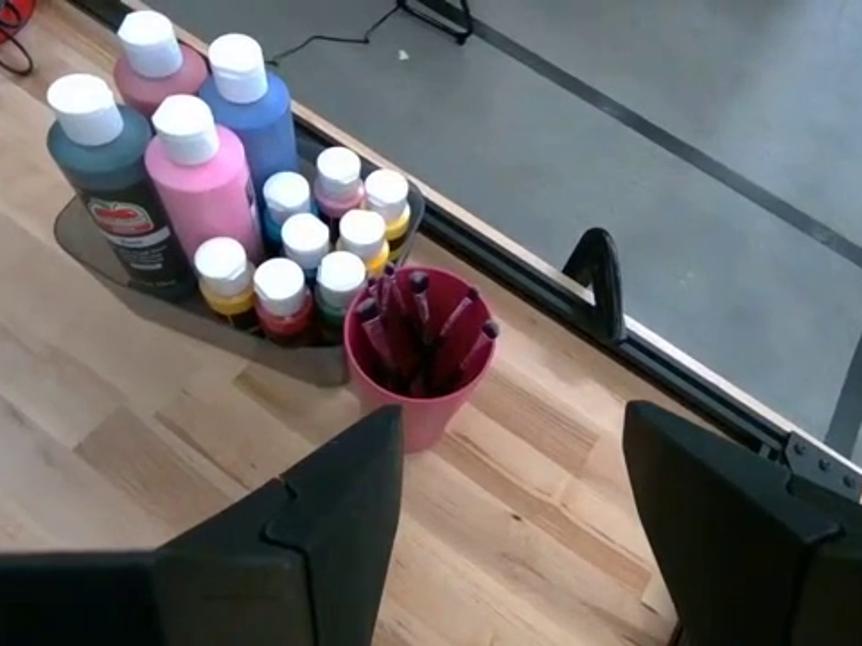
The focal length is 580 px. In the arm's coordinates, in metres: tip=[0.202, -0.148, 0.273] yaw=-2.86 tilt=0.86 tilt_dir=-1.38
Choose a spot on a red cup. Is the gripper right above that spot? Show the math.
Red cup: pixel (428, 411)
Going straight down, the gripper lands at: (435, 570)
Error right in the image ≈ -0.012 m
Error up in the image ≈ 0.066 m
Image right, in the arm's axes = (cos(yaw), sin(yaw)) = (cos(-2.86), sin(-2.86)) = (-0.961, -0.278)
Image up, in the arm's axes = (-sin(yaw), cos(yaw)) = (0.278, -0.961)
Move = error right · image right + error up · image up = -0.012 · (-0.961, -0.278) + 0.066 · (0.278, -0.961) = (0.030, -0.060) m
Target = tip + move = (0.202, -0.148) + (0.030, -0.060) = (0.232, -0.208) m
Distance to move = √(0.030² + (-0.060)²) = 0.067 m
Lined up (within 0.02 m)? 0.067 ≥ 0.02, so no
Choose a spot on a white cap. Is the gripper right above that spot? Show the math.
White cap: pixel (81, 97)
Going straight down, the gripper lands at: (435, 570)
Error right in the image ≈ -0.190 m
Error up in the image ≈ 0.192 m
Image right, in the arm's axes = (cos(yaw), sin(yaw)) = (cos(-2.86), sin(-2.86)) = (-0.961, -0.278)
Image up, in the arm's axes = (-sin(yaw), cos(yaw)) = (0.278, -0.961)
Move = error right · image right + error up · image up = -0.190 · (-0.961, -0.278) + 0.192 · (0.278, -0.961) = (0.236, -0.132) m
Target = tip + move = (0.202, -0.148) + (0.236, -0.132) = (0.438, -0.280) m
Distance to move = √(0.236² + (-0.132)²) = 0.270 m
Lined up (within 0.02 m)? 0.270 ≥ 0.02, so no
